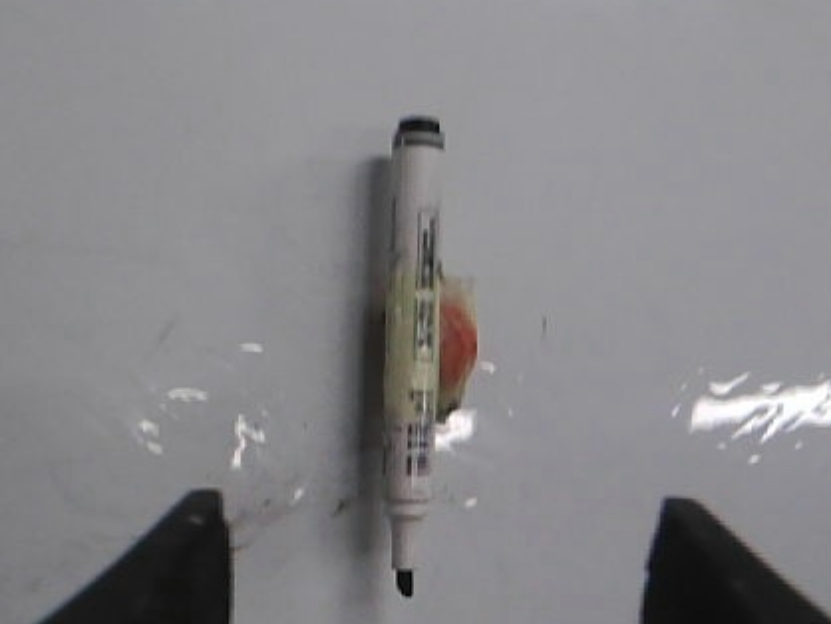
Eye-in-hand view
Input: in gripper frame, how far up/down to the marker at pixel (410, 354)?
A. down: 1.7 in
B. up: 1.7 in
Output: A
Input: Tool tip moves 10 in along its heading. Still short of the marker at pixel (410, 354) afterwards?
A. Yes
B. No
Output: B
